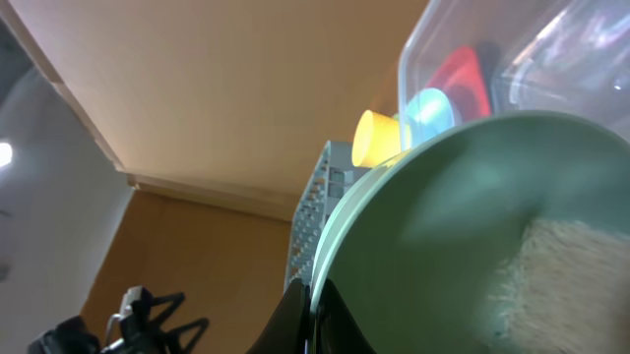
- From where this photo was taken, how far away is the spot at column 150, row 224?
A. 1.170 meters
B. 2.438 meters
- A
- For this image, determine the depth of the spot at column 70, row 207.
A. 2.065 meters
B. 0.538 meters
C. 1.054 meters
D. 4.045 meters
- A
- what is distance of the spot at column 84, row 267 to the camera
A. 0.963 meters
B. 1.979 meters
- B
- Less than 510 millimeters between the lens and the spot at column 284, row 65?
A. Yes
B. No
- B
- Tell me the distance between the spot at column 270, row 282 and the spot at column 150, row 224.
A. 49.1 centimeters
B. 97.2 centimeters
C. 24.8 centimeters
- A
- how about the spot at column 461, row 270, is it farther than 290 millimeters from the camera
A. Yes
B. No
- B
